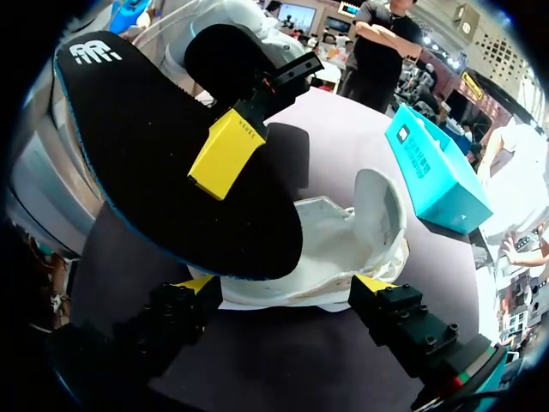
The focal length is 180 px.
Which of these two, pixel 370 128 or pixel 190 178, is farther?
pixel 370 128

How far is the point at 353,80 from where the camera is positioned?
916mm

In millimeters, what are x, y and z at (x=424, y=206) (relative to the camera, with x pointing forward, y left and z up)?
(322, -312, 10)

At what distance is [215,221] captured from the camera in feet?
0.241

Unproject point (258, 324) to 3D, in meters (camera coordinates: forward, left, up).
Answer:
(0.184, 0.033, -0.136)

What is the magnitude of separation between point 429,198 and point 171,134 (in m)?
0.443

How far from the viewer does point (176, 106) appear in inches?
2.67

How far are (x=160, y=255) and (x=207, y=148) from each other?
8.13 inches

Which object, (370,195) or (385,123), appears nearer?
(370,195)

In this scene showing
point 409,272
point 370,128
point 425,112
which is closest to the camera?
point 409,272

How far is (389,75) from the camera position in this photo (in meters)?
0.797

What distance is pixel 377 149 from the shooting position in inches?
17.81

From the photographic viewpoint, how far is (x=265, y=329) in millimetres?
182

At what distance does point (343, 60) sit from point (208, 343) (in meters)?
2.889

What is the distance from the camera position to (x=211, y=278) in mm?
95

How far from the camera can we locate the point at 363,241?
16.2 centimetres

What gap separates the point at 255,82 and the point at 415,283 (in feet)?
1.232

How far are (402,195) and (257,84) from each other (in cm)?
40.6

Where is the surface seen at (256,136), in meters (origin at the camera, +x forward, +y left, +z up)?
(0.086, 0.015, 0.038)

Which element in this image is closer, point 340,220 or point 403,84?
point 340,220

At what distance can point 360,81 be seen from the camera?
2.967 feet

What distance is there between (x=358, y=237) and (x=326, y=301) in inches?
2.90

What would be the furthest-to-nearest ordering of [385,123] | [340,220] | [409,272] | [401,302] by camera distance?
1. [385,123]
2. [409,272]
3. [340,220]
4. [401,302]
